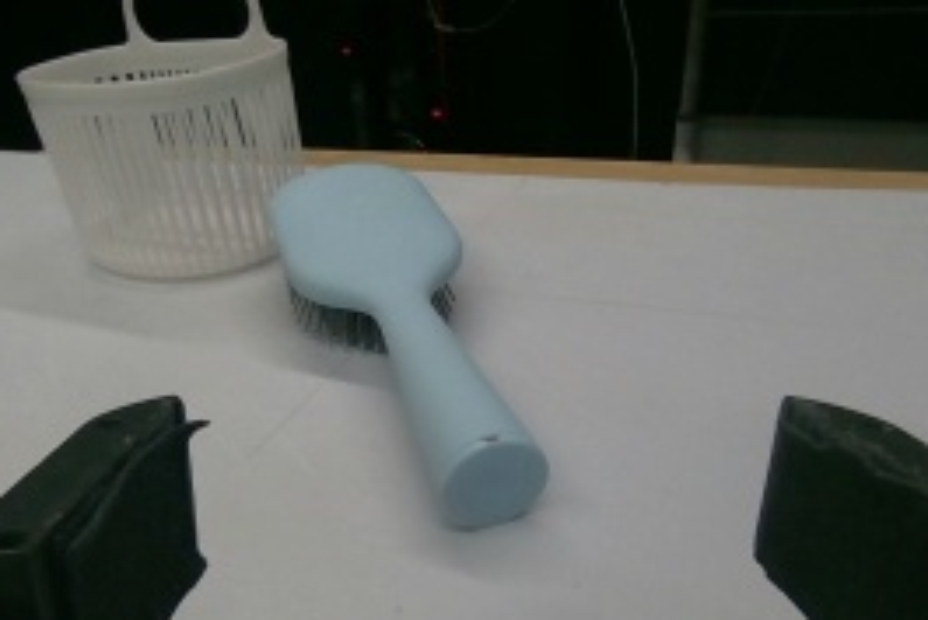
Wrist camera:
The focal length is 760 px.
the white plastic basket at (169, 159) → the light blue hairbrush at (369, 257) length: 0.122 m
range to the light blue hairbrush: 0.286 m
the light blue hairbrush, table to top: 0.045 m
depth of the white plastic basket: 0.341 m
